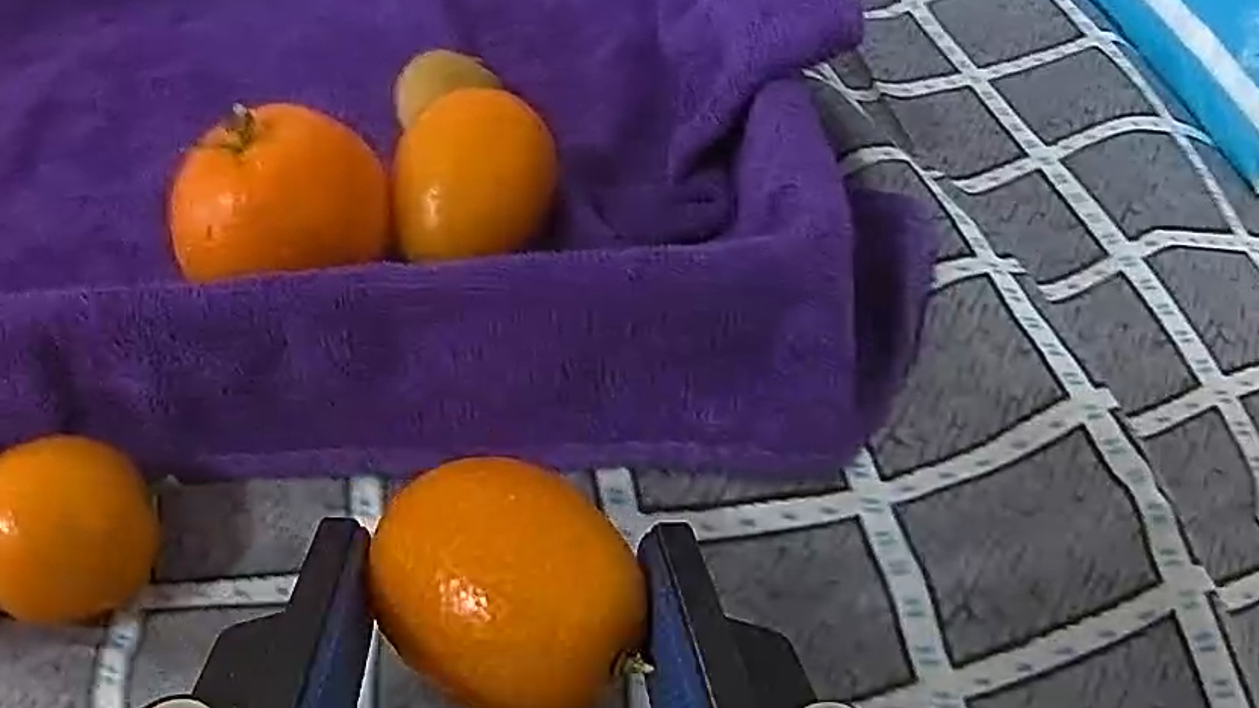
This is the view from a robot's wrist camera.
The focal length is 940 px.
[request] Of the blue tissue pack or the orange fruit at x=507, y=592, which would a right-moving sweep hit last?
[reply] the blue tissue pack
[request] Scanning the photo bottom row first and moving up, which gets encountered earlier, the orange fruit at x=507, y=592 or the blue tissue pack?
[reply] the orange fruit
[request] A bar sliding in from the right side of the image would reach which one last, the blue tissue pack or the orange fruit at x=507, y=592?
[reply] the orange fruit
[request] If a background remover erased everything farther away than the nearer of the blue tissue pack and the orange fruit at x=507, y=592, would the blue tissue pack be erased?
[reply] yes
[request] Panning which way, left or right, would bring the purple towel-lined tray at x=247, y=342 through the centre of the view before it exits?
[reply] left
[request] For the orange fruit at x=507, y=592 and the blue tissue pack to be equally far from the camera by moving only the orange fruit at x=507, y=592, should the orange fruit at x=507, y=592 go toward the camera or away from the camera?
[reply] away from the camera
